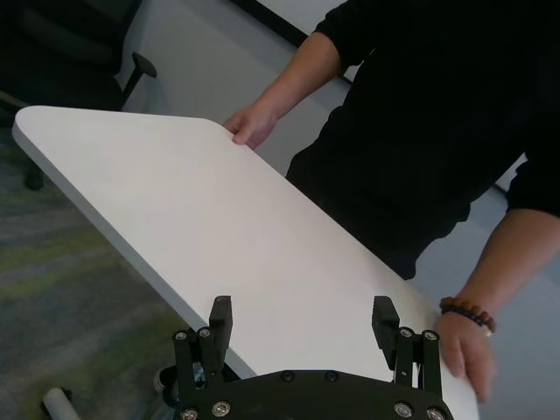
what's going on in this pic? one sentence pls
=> A person in dark clothing is holding a tilted white tabletop in front of the gripper, with a dark office chair and patterned carpet behind.
How far off is point (x=327, y=55) from whoever took this picture? No need to be exact. Answer in a sentence.
=> The camera's distance to point (x=327, y=55) comes out to 704 mm.
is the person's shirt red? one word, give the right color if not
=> Black
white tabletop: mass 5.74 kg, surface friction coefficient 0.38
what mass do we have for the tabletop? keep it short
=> 5.74 kg
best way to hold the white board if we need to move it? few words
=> Grip opposite edges, keep it level
